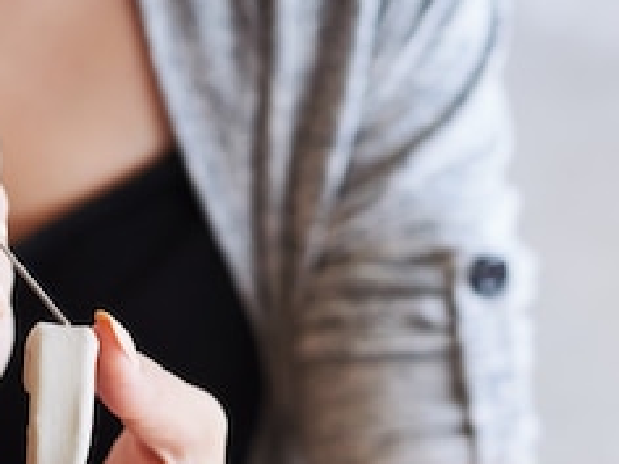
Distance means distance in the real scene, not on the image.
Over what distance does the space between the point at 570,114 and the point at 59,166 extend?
1738mm

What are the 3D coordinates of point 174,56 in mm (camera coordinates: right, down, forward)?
(-75, -97, 933)

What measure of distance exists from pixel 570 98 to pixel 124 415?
2.10 m

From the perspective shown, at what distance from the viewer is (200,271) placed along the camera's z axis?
0.96 meters

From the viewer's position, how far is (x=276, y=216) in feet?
3.10

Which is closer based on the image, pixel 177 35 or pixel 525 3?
pixel 177 35

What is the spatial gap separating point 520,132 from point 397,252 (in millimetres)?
1671

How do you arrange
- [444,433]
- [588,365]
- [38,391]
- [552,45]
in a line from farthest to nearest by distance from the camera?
[552,45], [588,365], [444,433], [38,391]

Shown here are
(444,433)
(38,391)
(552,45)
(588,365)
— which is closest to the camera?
(38,391)

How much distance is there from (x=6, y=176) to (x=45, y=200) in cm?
3

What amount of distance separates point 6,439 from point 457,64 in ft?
1.15

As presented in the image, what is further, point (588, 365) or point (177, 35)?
point (588, 365)

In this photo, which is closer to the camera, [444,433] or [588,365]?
[444,433]

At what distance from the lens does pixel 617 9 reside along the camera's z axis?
2.80m

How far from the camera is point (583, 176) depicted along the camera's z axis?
2463 mm

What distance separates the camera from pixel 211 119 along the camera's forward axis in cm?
94

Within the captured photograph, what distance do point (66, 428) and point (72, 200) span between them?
0.39m

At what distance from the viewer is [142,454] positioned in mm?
609

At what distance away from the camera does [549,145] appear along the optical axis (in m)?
2.52

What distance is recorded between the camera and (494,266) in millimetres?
891

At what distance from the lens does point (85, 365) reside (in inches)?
21.9

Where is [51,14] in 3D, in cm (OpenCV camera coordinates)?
(-14, -12, 93)

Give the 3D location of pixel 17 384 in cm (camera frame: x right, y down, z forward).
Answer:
(-15, 8, 84)
